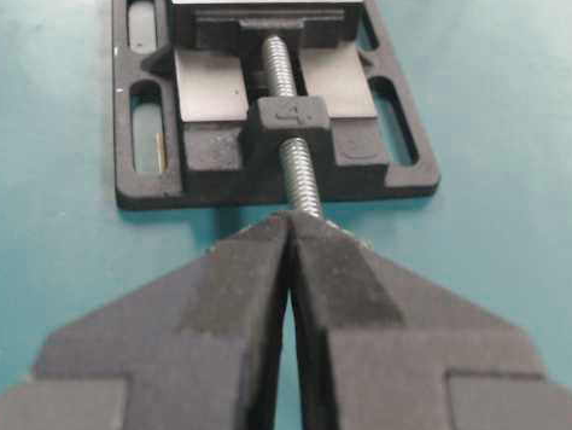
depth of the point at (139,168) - 15 in
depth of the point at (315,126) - 14 in
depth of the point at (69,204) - 15 in
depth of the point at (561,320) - 14 in
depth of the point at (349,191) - 15 in
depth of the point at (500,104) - 18 in
